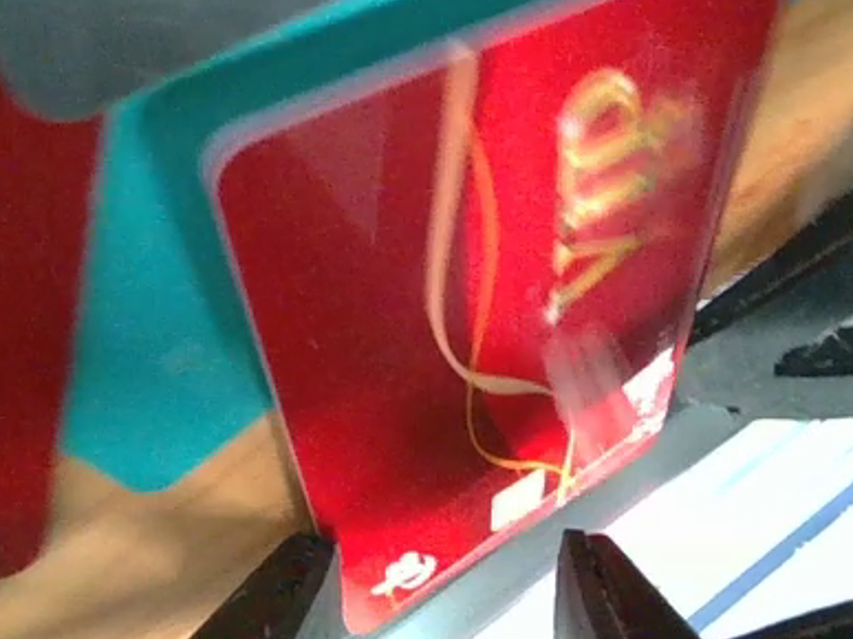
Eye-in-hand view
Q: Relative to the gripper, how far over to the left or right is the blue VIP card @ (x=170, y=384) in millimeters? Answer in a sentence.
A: I need to move sideways to line up with the blue VIP card @ (x=170, y=384), and the move is 22 mm left.
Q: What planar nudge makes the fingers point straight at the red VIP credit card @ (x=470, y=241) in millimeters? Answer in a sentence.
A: Aligning the claw with the red VIP credit card @ (x=470, y=241) in the end effector's frame takes 2 mm right and 41 mm up.
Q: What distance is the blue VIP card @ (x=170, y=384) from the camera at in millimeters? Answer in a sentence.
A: The blue VIP card @ (x=170, y=384) is at a depth of 69 mm.
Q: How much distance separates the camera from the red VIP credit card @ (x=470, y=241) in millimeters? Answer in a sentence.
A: Looking through the camera, the red VIP credit card @ (x=470, y=241) is about 77 mm away.
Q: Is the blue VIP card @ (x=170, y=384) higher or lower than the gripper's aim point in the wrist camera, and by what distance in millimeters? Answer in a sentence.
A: In tool coordinates, the vertical delta from the gripper's pointing axis to the blue VIP card @ (x=170, y=384) is 34 mm up.
